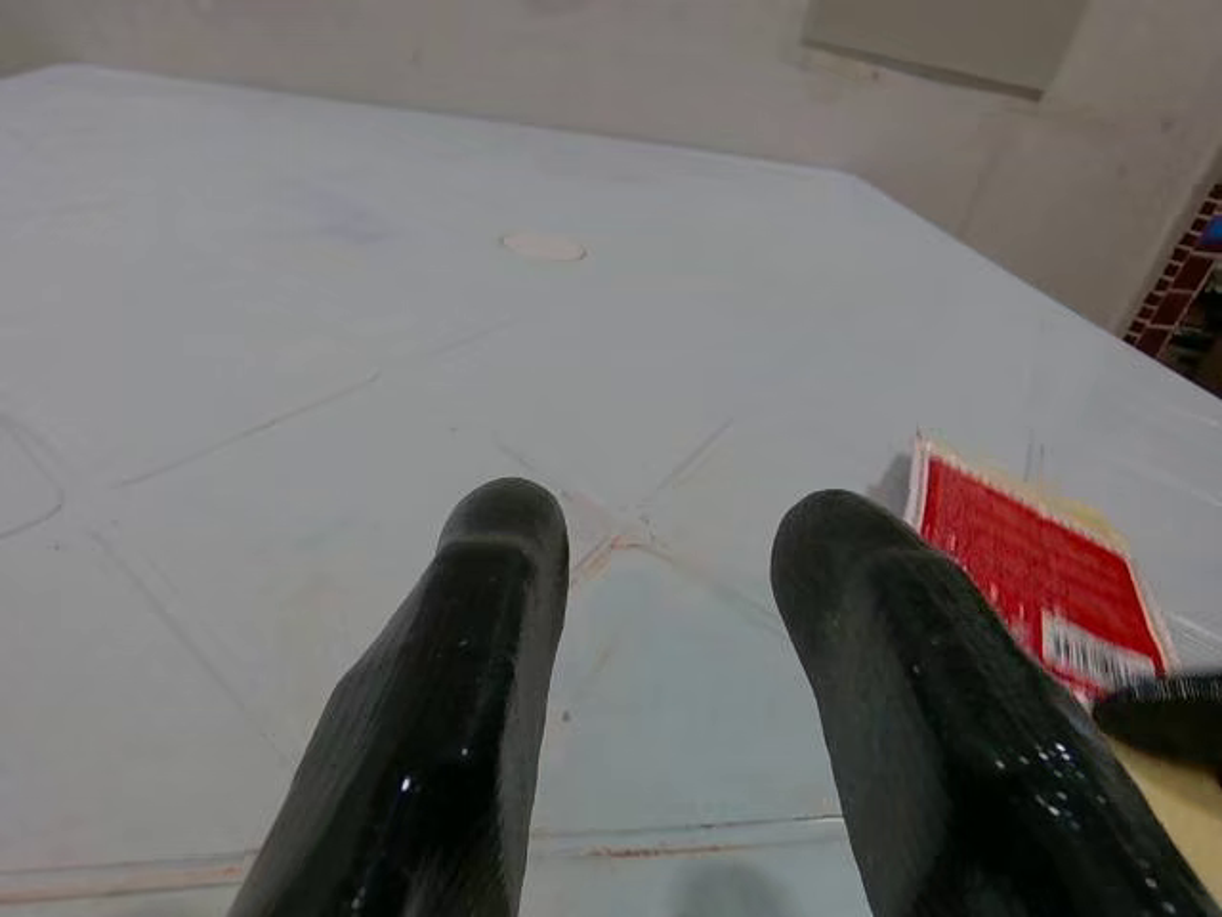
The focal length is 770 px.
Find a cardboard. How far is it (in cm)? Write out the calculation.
Pixel: (1032, 566)
Edges: (931, 440), (1146, 672)
Size in pixels = √((1146 - 931)² + (672 - 440)²) = 316 px
Real size ≈ 10.4 cm
Depth = focal length · real size / size in pixels = 770 · 10.4 / 316 = 25.3 cm
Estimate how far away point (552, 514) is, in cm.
9.9
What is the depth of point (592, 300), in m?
0.383
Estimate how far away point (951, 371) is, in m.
0.391
